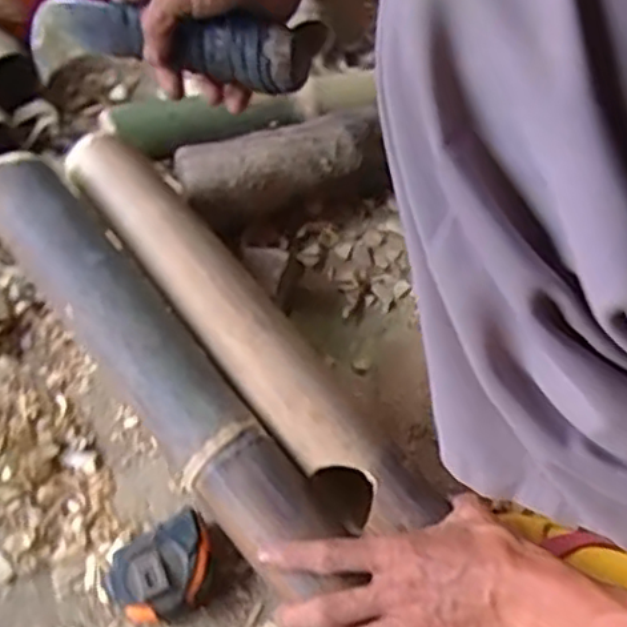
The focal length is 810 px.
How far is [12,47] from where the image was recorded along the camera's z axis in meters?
0.742

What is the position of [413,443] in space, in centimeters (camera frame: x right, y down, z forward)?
(7.2, 9.5, 58.1)

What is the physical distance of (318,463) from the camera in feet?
1.634

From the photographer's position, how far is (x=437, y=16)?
174 mm

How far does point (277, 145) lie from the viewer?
63.0 centimetres

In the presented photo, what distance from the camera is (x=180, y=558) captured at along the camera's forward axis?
0.519 metres

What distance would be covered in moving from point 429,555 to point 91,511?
0.259 meters

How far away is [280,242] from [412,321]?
0.121 meters

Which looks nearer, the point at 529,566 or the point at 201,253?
the point at 529,566

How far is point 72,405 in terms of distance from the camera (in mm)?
608

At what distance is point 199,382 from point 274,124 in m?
0.235

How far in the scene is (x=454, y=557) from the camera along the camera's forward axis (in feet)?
1.404

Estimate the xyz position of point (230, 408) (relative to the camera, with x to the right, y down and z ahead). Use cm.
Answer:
(-5.1, 5.9, 50.9)

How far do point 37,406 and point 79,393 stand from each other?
2.9 cm

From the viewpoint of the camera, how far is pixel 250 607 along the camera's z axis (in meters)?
0.533

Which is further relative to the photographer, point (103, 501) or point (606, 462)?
point (103, 501)

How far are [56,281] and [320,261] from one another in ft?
0.679

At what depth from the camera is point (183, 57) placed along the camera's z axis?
0.528 m

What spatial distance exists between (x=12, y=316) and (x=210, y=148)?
7.68 inches

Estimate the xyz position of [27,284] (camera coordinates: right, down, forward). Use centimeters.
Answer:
(-21.7, -2.1, 65.0)

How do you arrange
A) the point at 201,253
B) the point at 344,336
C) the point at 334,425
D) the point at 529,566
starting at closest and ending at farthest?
the point at 529,566 < the point at 334,425 < the point at 201,253 < the point at 344,336

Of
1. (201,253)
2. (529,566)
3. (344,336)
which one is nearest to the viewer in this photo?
(529,566)

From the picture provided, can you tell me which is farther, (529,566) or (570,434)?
(529,566)
